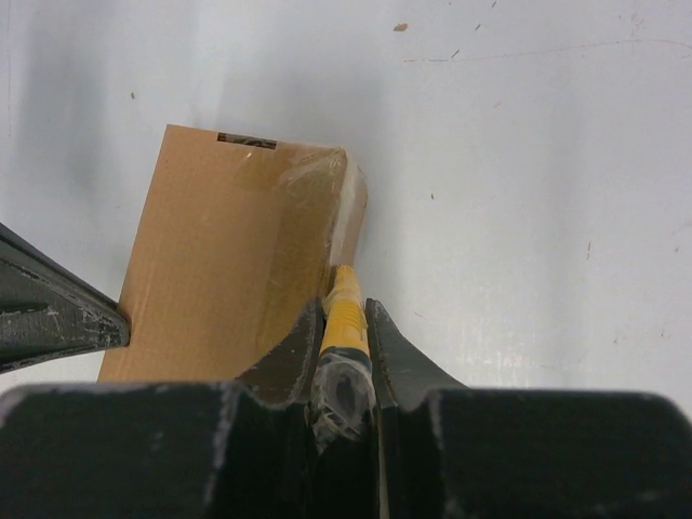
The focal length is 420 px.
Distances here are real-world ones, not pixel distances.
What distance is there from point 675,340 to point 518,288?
8.0 centimetres

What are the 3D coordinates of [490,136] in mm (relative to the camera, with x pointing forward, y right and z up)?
(233, 80, 66)

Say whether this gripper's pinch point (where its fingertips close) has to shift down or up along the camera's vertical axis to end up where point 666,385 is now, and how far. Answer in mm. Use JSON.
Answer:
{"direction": "down", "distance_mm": 47}

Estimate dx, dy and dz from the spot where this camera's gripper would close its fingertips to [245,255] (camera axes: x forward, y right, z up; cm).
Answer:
(4.2, -4.3, 1.8)

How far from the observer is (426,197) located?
23.5 centimetres

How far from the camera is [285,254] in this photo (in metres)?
0.188

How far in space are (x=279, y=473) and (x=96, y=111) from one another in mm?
289

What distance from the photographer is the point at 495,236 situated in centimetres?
22.8

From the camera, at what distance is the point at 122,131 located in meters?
0.270

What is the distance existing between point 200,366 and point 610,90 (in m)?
0.252

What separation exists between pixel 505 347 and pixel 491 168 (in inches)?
3.79

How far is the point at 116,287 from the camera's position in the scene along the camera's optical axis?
258mm

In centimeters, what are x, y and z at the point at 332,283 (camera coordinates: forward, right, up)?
(19.4, -0.6, -1.2)

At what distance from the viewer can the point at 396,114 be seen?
241mm

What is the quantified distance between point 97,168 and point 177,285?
0.423ft

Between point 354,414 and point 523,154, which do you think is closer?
point 354,414

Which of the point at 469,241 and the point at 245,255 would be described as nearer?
the point at 245,255

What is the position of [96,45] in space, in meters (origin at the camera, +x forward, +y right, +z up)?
(0.281, -0.162, 0.139)

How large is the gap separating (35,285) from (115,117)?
146 mm

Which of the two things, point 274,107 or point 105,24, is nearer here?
point 274,107

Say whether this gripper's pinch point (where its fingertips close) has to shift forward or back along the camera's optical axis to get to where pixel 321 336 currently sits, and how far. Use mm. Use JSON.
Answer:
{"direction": "back", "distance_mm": 39}

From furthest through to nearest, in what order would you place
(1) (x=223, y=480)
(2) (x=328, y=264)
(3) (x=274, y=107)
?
(3) (x=274, y=107) > (2) (x=328, y=264) > (1) (x=223, y=480)

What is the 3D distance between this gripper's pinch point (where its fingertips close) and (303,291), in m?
0.039

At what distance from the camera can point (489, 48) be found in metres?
0.236

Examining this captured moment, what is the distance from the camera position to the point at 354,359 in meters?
0.089

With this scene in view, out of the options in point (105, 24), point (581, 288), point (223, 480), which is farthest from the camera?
point (105, 24)

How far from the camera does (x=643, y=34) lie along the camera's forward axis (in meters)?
0.228
